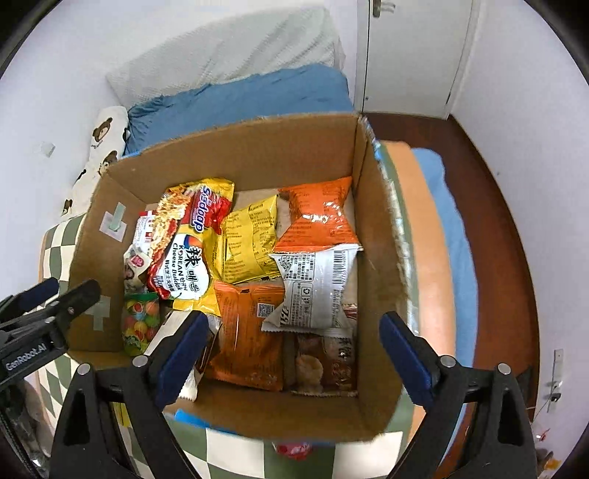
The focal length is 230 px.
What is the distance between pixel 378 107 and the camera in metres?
1.478

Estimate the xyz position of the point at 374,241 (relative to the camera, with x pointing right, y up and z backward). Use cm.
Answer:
(6.7, 0.7, -17.9)

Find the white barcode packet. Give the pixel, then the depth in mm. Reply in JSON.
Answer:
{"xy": [317, 287], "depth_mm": 190}

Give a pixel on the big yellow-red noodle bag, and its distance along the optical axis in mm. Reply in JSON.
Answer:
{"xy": [184, 240], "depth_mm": 235}

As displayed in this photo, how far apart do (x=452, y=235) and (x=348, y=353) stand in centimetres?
18.9

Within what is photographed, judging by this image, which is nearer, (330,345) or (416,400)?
(416,400)

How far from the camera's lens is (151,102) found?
108.6cm

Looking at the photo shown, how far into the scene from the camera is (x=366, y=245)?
0.199 metres

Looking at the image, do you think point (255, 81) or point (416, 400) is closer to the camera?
point (416, 400)

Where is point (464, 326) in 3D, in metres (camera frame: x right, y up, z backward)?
(0.190, -0.084, -0.187)

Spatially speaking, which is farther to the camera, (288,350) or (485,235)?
(485,235)

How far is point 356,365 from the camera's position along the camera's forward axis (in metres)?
0.190

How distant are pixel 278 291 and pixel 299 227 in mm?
68

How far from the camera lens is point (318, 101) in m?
0.890

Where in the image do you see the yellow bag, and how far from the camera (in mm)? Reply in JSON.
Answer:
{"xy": [250, 235], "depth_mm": 231}

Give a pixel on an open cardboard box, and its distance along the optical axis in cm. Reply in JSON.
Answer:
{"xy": [243, 154], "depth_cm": 22.5}

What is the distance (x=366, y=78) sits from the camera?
1234mm

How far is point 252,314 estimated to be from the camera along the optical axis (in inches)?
8.11

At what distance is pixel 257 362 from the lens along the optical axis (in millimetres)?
193

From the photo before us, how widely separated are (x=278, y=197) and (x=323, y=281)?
0.127m

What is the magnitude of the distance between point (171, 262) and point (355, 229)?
209mm
